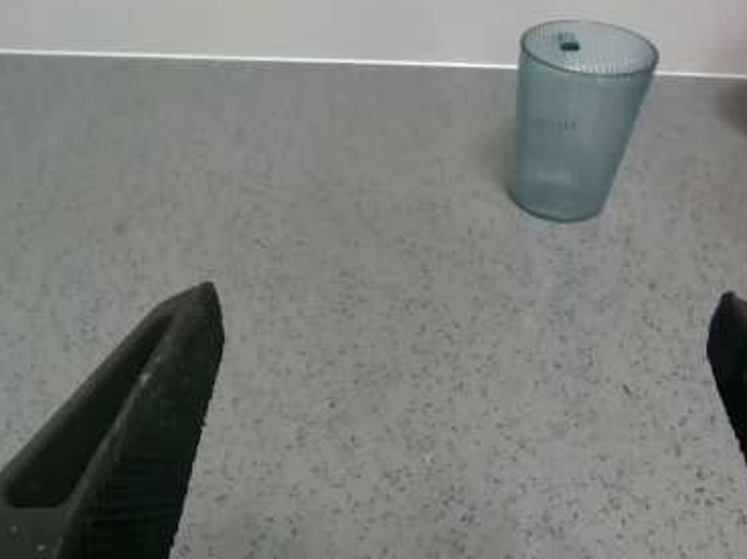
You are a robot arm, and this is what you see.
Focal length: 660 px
Query: Along the viewing direction, how far away is the cup?
[A] 24.0 cm
[B] 39.2 cm
Result: [B]
Query: I'm about to grab the cup. How wide is it?
[A] 3.9 cm
[B] 7.3 cm
Result: [B]
Query: Actual length of the cup, please.
[A] 23.6 cm
[B] 13.8 cm
Result: [B]
